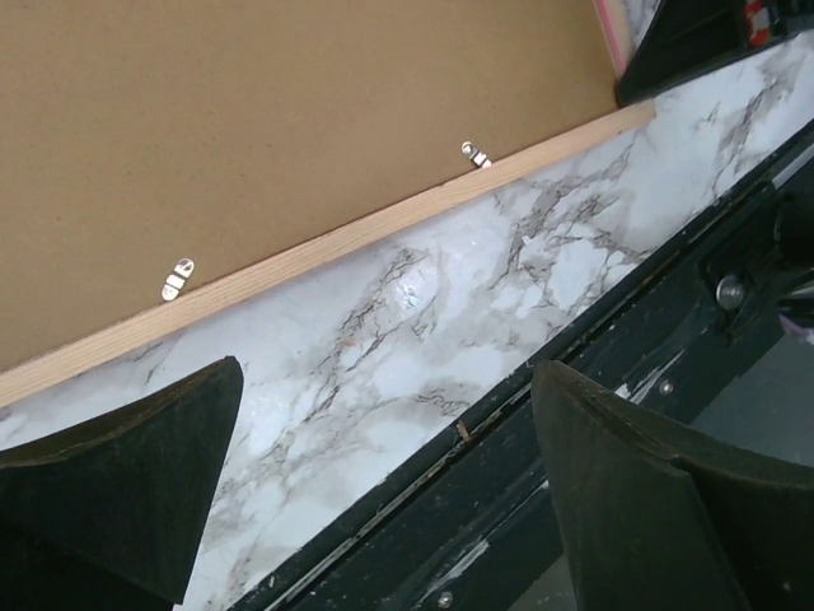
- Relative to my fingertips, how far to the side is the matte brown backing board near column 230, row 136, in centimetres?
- Left 8.9 cm.
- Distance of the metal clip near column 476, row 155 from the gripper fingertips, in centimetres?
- Roughly 20.3 cm.
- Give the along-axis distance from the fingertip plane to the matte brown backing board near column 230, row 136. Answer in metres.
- Roughly 0.159 m.
